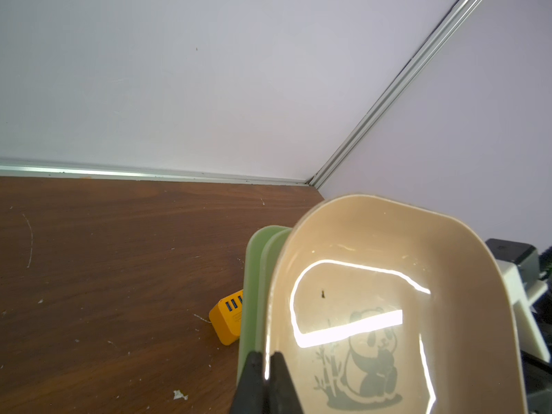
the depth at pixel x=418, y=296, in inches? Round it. It's roughly 6 in from the lens.
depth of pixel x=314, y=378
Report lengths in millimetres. 115 mm.
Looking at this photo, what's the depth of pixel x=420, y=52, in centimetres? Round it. It's roughly 61 cm from the lens.
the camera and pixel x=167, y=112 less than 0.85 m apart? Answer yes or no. yes
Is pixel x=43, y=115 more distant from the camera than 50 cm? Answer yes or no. no
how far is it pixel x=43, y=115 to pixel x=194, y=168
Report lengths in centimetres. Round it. It comes to 24 cm.
